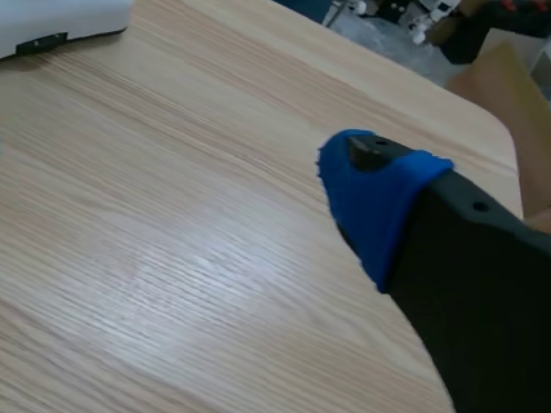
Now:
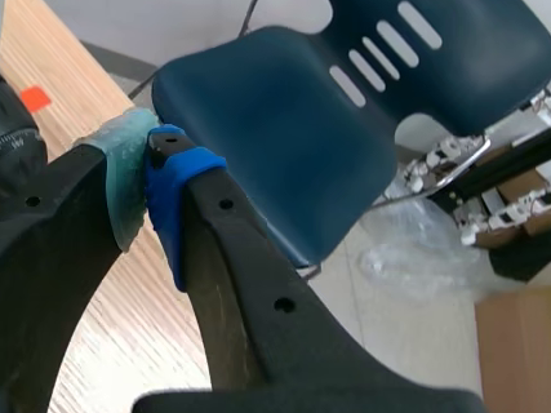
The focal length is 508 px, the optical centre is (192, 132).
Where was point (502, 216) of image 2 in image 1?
[440, 6]
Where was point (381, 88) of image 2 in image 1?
out of view
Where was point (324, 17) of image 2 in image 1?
out of view
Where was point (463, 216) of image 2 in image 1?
[409, 21]
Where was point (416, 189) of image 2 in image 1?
[361, 11]
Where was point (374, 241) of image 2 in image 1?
hidden
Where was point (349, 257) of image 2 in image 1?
hidden
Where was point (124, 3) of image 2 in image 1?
out of view
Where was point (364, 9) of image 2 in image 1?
out of view
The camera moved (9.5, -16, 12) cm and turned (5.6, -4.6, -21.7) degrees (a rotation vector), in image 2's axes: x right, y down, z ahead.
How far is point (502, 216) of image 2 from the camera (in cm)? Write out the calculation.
In image 1: (440, 6)
Lens distortion: small
Corrected for the turn = (440, 6) rotated by (-5.6, 4.6, 21.7) degrees = (510, 163)
Disparity in y = 163 - 216 = -53 px
Pixels from centre = 163 - 132 = 31 px
Depth = (focal length * move down - pixels from centre * move ahead) / disparity = (508 * (-16) - 31 * 12) / (-53) = (-8128 - 372) / (-53) = -8500 / (-53) = 160.4 cm
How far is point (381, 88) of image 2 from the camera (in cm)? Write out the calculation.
In image 1: out of view, so can't triangulate
Depth by eye ≈ 110.1 cm
